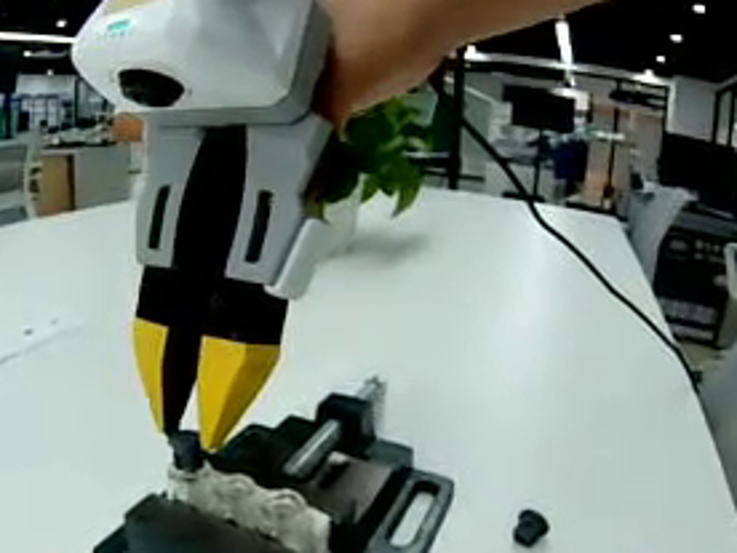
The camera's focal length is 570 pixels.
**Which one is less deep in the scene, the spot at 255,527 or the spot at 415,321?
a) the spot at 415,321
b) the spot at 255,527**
b)

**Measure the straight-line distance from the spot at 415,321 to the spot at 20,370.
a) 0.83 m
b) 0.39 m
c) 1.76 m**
b)

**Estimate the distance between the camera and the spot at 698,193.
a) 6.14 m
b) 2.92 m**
b)

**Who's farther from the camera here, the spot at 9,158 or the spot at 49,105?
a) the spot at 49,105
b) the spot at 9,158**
a)

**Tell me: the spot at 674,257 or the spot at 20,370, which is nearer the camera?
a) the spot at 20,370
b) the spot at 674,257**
a)

